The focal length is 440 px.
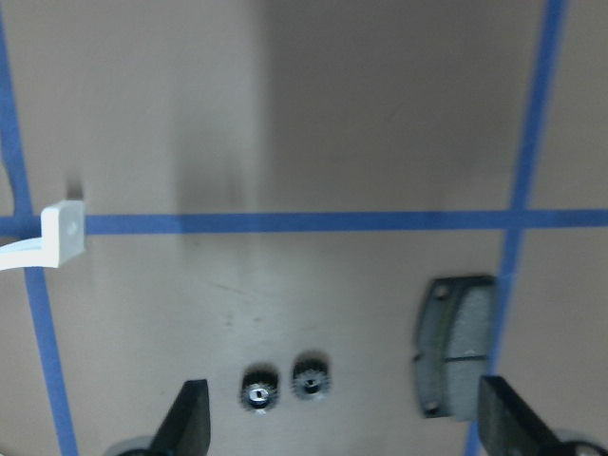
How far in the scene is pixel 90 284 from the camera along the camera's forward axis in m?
0.223

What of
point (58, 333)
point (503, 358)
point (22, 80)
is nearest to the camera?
point (22, 80)

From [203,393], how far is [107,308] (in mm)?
114

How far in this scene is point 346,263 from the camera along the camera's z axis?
22.9 centimetres

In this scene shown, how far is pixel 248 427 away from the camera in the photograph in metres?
0.258

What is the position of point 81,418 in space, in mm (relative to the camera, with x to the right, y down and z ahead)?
(-127, 107, 248)

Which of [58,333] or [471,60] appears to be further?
[58,333]

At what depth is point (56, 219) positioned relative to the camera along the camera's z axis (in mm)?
187

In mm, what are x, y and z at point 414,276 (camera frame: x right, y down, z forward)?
(58, 25, 234)

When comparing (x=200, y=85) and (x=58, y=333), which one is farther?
(x=58, y=333)

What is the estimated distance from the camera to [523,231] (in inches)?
9.08

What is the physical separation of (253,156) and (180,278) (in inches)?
2.89

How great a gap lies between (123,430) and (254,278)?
122 mm

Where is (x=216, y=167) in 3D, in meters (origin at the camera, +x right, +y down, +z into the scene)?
(-0.043, -0.029, 0.209)

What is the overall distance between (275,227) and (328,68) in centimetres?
7.9

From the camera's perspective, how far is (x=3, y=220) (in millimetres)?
210

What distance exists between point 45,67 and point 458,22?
0.182m

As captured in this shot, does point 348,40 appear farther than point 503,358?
No

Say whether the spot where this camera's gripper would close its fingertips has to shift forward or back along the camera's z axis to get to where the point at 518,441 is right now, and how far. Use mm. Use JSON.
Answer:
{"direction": "back", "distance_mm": 43}

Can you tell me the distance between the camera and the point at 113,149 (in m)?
0.203

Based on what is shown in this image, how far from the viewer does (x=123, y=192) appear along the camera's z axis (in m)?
0.209

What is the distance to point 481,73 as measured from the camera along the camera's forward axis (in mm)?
203

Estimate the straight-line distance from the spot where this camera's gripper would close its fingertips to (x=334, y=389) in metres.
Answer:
0.101

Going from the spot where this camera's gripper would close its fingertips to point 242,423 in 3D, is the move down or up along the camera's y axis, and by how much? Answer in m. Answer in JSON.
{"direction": "down", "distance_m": 0.056}

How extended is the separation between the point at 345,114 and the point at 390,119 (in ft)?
0.072

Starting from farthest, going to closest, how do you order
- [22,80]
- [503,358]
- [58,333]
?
[503,358], [58,333], [22,80]

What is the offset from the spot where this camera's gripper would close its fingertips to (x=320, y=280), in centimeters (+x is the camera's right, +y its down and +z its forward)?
(-0.5, -3.1, 7.1)
